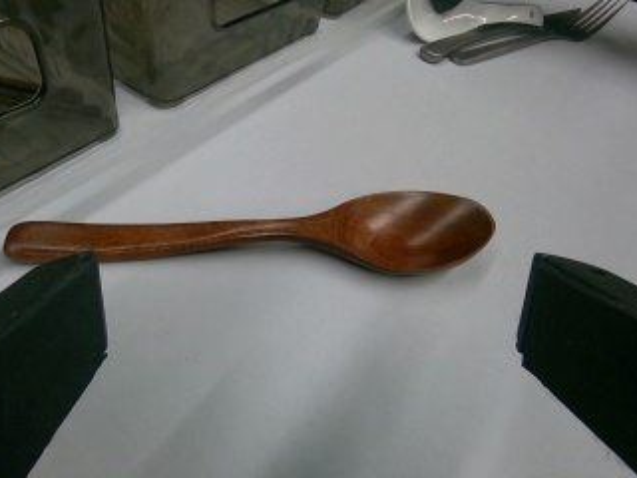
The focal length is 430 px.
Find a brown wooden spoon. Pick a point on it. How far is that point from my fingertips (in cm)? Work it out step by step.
Where the fingertips would meet: pixel (309, 267), depth ≈ 11.4 cm
Brown wooden spoon: pixel (249, 234), depth ≈ 16.4 cm
Forward = object depth − fingertip depth = 16.4 − 11.4 = 5.0 cm
Right of the fingertips ≈ -1.8 cm
Down from the fingertips ≈ -0.9 cm
Straight-line distance = √(forward² + right² + down²) = √(5.0² + (-1.8)² + (-0.9)²) = 5.4 cm
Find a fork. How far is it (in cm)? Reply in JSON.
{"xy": [548, 30], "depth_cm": 34.5}
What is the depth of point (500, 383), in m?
0.15
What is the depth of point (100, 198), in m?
0.18
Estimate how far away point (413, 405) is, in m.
0.14
